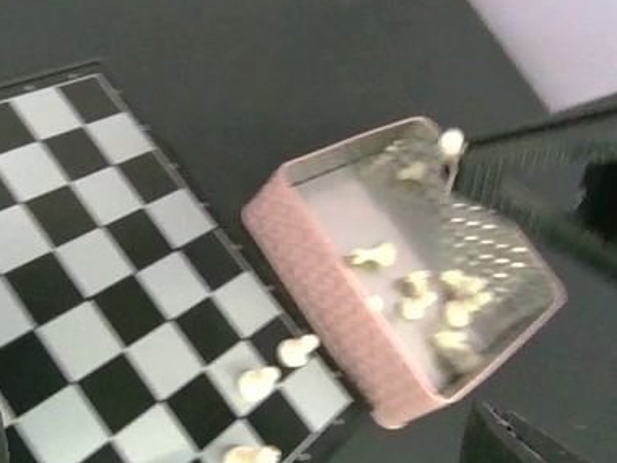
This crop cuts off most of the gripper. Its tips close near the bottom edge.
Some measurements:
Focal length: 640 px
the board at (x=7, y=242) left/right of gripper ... Left
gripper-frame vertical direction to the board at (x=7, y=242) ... Down
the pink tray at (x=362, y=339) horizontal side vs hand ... Right
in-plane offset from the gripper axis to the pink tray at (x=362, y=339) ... 7.2 cm to the right / 15.3 cm down
